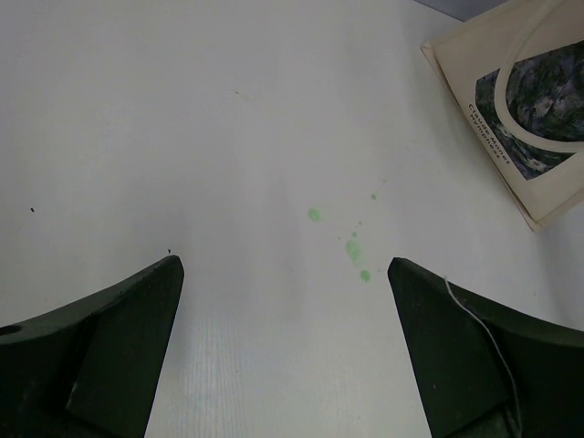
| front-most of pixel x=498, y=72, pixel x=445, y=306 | Pixel x=445, y=306. |
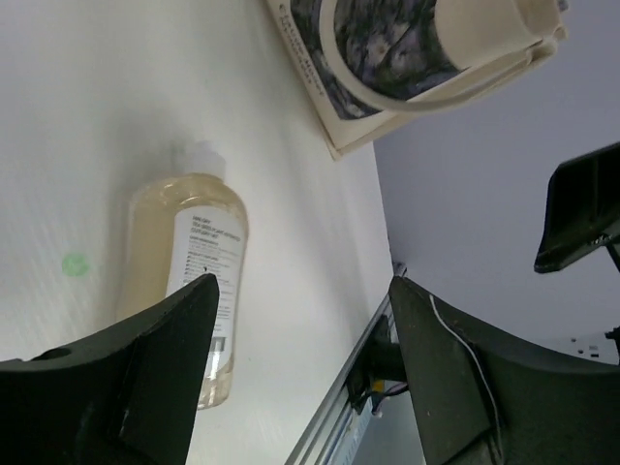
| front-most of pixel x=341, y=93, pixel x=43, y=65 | Pixel x=43, y=65. |
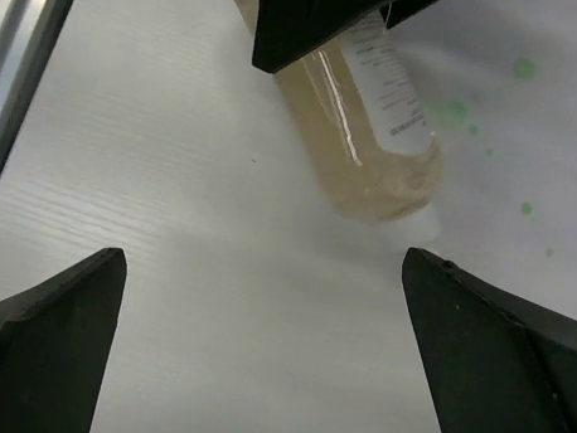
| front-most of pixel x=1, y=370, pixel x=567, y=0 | Pixel x=1, y=370. |
